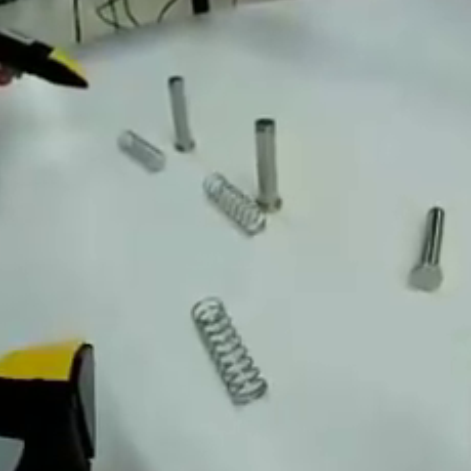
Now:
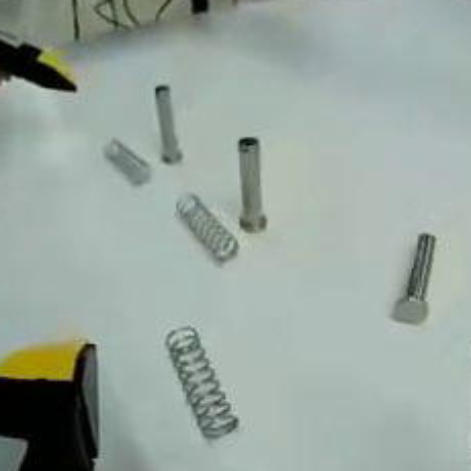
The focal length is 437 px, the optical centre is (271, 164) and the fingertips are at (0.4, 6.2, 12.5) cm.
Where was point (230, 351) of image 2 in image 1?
[255, 320]
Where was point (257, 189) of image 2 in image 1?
[272, 170]
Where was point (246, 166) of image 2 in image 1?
[263, 147]
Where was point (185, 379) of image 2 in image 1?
[212, 349]
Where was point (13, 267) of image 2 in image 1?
[31, 255]
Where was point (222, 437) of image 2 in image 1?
[246, 403]
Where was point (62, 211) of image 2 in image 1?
[78, 201]
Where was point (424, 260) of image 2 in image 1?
[435, 231]
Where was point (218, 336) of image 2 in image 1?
[242, 309]
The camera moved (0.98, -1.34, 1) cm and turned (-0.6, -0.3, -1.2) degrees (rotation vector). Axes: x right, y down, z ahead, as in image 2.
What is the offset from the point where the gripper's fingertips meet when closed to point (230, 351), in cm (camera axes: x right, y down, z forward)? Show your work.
Same point in image 1: (255, 320)
Lens distortion: too large to triangulate
Depth by eye ~ 18.6 cm
Right of the camera ~ -1.9 cm
Down from the camera ~ 8.5 cm
From the fingertips = (right, down, depth) - fingertips = (-1.9, 8.5, 18.6) - (0.4, 6.2, 12.5) = (-2.3, 2.3, 6.1) cm
Between the fingers? no
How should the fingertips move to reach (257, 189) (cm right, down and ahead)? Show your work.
Same point in image 1: (272, 170)
Lens distortion: small
Corrected for the turn = (272, 170) rotated by (0.6, 0.3, 1.2) degrees = (274, 165)
Disparity in y = 165 - 189 = -24 px
Pixels from centre = 165 - 164 = 1 px
Depth = (focal length * move down - pixels from centre * move ahead) / disparity = (437 * (-1.34) - 1 * 1) / (-24) = (-585.58 - 1) / (-24) = -586.58 / (-24) = 24.4 cm
Right of the camera = (x - centre x) * depth / focal length = (257 - 271) * 24.4 / 437 = -0.8 cm
Down from the camera = (y - centre y) * depth / focal length = (189 - 164) * 24.4 / 437 = 1.4 cm
From the fingertips = (right, down, depth) - fingertips = (-0.8, 1.4, 24.4) - (0.4, 6.2, 12.5) = (-1.2, -4.8, 11.9) cm
Between the fingers? no
